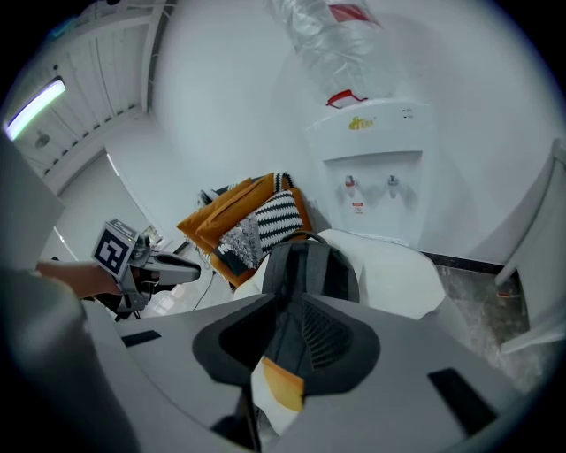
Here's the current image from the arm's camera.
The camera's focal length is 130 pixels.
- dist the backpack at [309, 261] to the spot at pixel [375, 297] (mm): 209
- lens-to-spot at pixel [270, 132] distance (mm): 678
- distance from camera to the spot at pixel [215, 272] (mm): 1270
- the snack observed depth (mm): no snack in view
